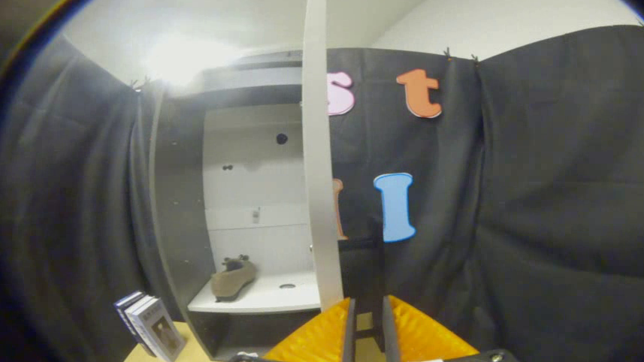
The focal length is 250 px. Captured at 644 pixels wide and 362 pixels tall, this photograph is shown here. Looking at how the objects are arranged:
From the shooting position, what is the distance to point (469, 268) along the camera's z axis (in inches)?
36.57

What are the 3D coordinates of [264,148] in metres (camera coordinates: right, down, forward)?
(-0.186, -0.121, 0.776)

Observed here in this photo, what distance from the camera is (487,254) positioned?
85.0 centimetres

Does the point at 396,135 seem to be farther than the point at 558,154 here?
Yes

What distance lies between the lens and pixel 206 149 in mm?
752

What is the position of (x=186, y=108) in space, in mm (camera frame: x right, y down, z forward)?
(-396, -243, 605)

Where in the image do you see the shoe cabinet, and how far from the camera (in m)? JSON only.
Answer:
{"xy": [180, 224], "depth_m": 0.542}

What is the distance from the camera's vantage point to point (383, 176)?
98.2cm

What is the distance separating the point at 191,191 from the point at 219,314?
43.4cm

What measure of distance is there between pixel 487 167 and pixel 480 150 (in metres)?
0.096

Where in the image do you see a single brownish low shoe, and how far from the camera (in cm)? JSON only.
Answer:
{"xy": [233, 278], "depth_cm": 51.1}

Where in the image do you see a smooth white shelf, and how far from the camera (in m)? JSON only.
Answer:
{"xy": [270, 297], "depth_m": 0.515}

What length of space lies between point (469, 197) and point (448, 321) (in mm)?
722

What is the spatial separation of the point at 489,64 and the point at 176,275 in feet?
4.879

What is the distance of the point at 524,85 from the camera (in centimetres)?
68.2

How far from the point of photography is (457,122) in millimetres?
949

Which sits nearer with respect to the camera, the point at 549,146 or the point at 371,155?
the point at 549,146

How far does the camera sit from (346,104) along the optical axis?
39.48 inches

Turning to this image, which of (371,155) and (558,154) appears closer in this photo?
(558,154)

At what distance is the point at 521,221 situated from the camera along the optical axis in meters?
0.709
